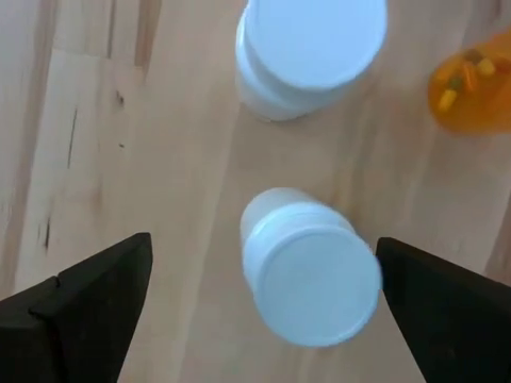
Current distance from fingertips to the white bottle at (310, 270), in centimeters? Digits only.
1.8

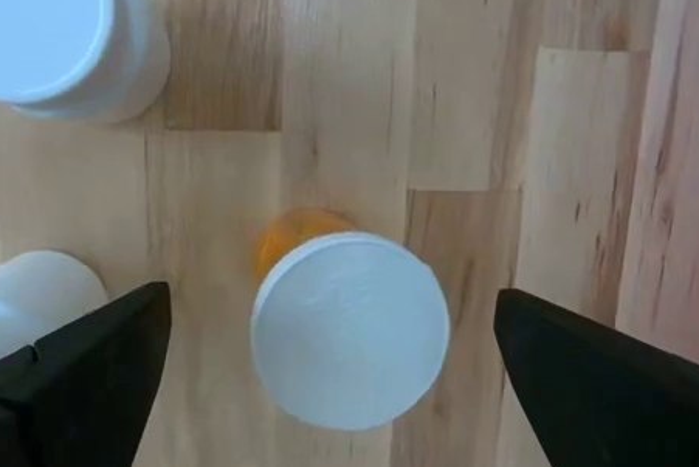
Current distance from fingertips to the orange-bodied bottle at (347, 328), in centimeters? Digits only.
0.3

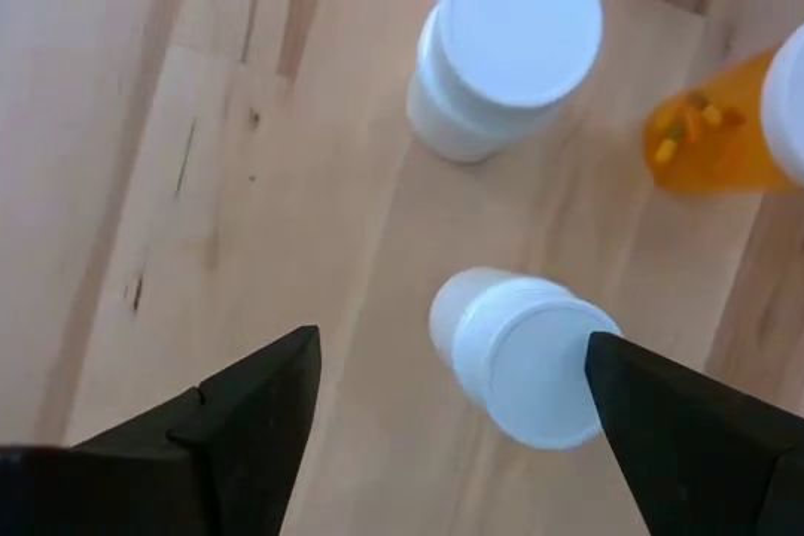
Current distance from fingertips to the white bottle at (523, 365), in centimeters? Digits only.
1.3

